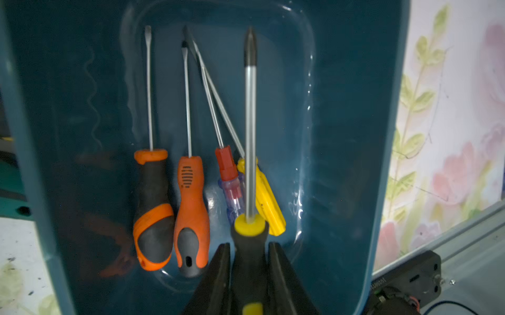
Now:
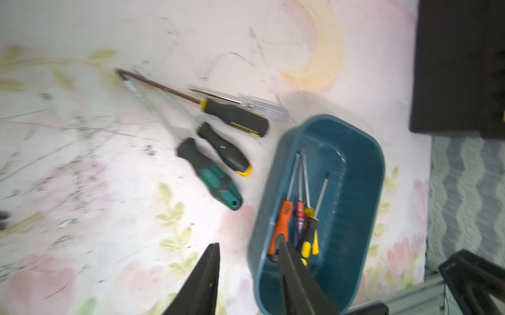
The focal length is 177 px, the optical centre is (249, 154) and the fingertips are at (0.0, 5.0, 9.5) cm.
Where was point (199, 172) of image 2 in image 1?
out of view
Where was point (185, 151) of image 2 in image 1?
out of view
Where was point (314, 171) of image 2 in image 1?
[233, 66]
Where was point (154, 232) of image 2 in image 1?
out of view
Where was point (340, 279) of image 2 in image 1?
[335, 269]
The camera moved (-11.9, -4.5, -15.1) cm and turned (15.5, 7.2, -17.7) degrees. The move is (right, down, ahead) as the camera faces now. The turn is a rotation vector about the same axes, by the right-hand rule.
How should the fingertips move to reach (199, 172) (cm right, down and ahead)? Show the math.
Match in image 1: out of view, so can't triangulate
Depth by eye ≈ 21.3 cm
Right of the camera ≈ -6.0 cm
Down from the camera ≈ 2.0 cm
Offset = (right, down, depth) - fingertips = (-6.0, 2.0, 21.3) - (0.0, 5.0, 9.5) = (-6.0, -3.0, 11.8) cm
Would closing now pinch that exact spot? no
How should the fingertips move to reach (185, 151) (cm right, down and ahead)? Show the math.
Match in image 1: out of view, so can't triangulate
Depth by eye ≈ 21.1 cm
Right of the camera = (x - centre x) · depth / focal length = (185 - 249) · 21.1 / 177 = -7.6 cm
Down from the camera = (y - centre y) · depth / focal length = (151 - 154) · 21.1 / 177 = -0.4 cm
Offset = (right, down, depth) - fingertips = (-7.6, -0.4, 21.1) - (0.0, 5.0, 9.5) = (-7.6, -5.4, 11.6) cm
Would closing now pinch that exact spot? no
